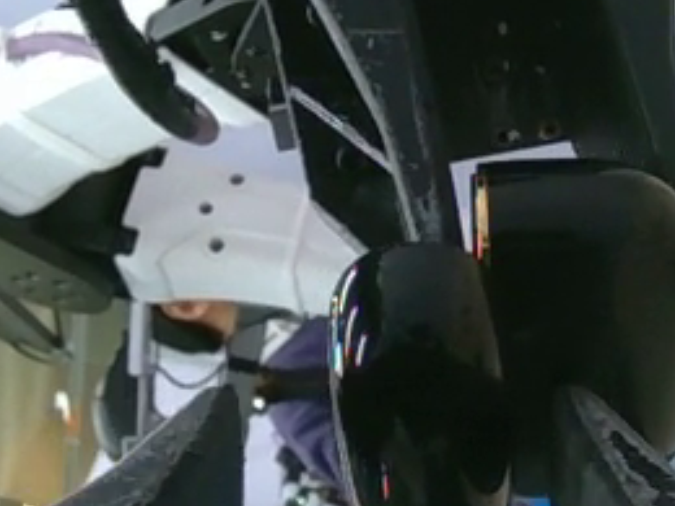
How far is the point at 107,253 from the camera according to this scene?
534mm

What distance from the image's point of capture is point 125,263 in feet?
1.755

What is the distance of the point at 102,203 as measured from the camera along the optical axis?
53.4 centimetres

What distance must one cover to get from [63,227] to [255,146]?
0.328 ft

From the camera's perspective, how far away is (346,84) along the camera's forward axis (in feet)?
0.674

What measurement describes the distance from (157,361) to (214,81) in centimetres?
51.6

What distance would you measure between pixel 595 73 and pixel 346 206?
0.059 meters

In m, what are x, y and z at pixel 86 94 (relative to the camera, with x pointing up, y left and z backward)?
(0.058, 0.091, -0.421)

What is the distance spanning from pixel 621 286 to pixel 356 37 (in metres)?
0.059

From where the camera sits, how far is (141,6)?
383 millimetres

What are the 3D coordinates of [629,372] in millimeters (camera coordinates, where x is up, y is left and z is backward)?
(-15, -37, -141)

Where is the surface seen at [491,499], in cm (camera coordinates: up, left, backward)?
(-3.1, -1.9, -13.9)

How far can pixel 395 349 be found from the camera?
132 mm

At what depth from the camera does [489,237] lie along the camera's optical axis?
0.138m

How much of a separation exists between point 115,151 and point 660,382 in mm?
341

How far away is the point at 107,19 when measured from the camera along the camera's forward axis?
0.716 ft

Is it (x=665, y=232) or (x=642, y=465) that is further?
(x=665, y=232)

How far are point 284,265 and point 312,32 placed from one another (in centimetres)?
32.5

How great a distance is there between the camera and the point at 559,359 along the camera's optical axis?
0.140m
